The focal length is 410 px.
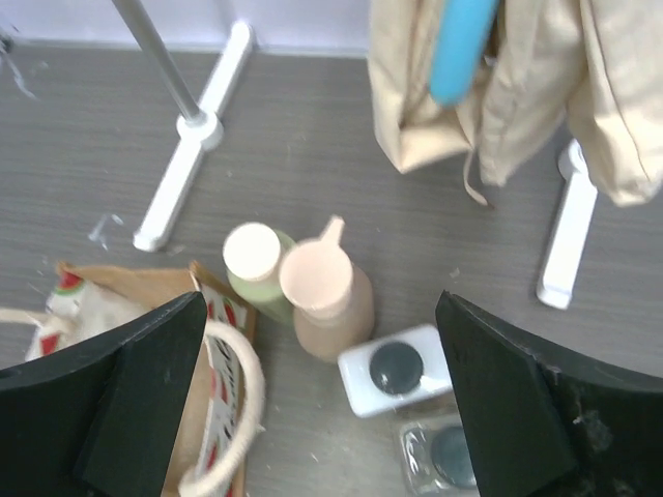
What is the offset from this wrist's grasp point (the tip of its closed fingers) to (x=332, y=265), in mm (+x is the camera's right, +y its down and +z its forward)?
(6, -10, 113)

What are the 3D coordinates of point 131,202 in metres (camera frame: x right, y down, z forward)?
(-0.264, -0.069, 0.548)

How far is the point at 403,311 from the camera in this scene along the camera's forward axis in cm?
45.1

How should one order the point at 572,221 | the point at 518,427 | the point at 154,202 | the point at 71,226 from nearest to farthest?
the point at 518,427, the point at 572,221, the point at 154,202, the point at 71,226

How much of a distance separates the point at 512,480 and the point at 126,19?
1.540ft

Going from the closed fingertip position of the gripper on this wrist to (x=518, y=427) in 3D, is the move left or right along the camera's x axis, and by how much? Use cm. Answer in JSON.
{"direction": "right", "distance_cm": 4.4}

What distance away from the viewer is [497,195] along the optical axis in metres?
0.482

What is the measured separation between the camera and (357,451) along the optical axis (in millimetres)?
408

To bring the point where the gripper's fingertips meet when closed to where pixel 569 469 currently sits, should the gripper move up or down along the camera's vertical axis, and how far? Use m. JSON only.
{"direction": "down", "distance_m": 0.019}

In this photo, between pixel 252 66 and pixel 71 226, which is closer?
pixel 71 226

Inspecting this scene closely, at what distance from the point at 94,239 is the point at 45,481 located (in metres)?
0.533

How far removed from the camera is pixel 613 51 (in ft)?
0.634

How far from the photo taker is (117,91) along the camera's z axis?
622mm

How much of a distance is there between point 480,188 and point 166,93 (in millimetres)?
471

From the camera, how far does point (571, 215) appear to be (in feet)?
1.448

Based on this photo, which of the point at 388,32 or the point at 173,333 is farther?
the point at 388,32

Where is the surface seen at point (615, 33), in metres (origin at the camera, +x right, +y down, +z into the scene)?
(0.134, -0.101, 0.186)

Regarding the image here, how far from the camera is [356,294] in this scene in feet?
1.010

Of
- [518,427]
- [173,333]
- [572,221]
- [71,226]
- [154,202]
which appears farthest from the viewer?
[71,226]

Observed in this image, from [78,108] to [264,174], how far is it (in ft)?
1.101

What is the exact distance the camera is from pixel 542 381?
0.077 metres

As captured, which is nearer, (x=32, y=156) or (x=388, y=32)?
(x=388, y=32)

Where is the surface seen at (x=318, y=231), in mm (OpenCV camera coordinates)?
(-9, -27, 497)

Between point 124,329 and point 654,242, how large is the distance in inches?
20.89

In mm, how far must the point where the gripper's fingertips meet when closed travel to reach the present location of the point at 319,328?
173

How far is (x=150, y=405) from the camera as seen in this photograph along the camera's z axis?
10.7 centimetres

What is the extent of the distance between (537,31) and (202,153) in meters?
0.447
